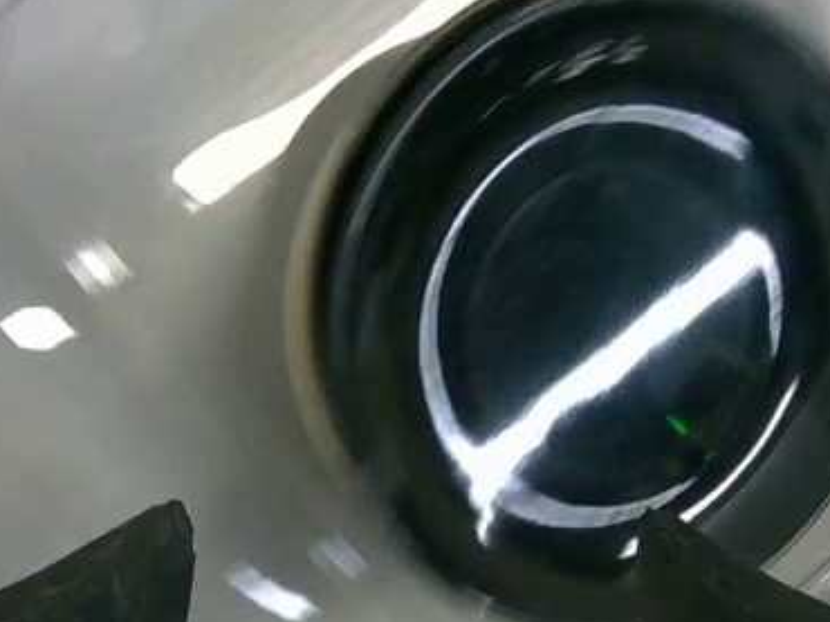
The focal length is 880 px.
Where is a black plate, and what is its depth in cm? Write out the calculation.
Pixel: (609, 286)
Endpoints: (457, 583), (756, 10)
Size in the image = sqrt((756 - 457)^2 + (583 - 10)^2) = 646 px
Real size ≈ 15.1 cm
Distance = focal length * real size / size in the image = 880 * 15.1 / 646 = 20.6 cm
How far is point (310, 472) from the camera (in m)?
0.248
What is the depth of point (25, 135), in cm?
20.5
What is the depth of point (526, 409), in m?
0.209
